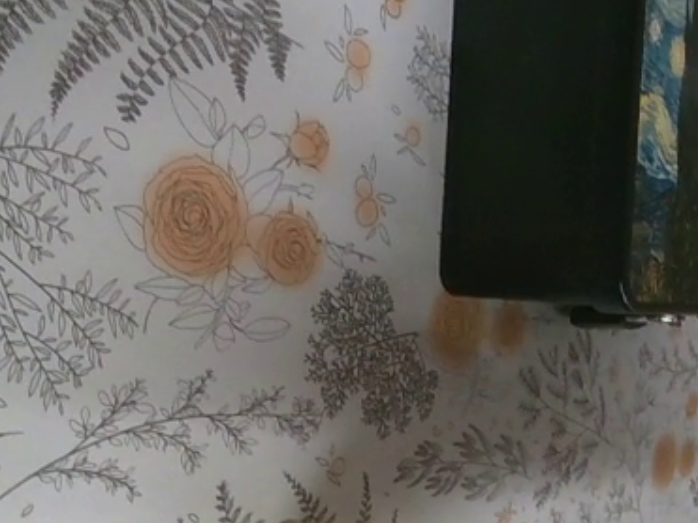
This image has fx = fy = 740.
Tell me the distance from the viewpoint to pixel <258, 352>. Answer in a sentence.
As far as I can tell, pixel <258, 352> is 261mm from the camera.
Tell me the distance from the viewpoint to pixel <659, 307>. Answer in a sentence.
As far as I can tell, pixel <659, 307> is 291mm from the camera.
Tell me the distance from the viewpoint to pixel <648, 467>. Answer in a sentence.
As far as I can tell, pixel <648, 467> is 490mm from the camera.
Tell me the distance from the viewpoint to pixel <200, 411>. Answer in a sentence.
As far as I can tell, pixel <200, 411> is 243mm from the camera.
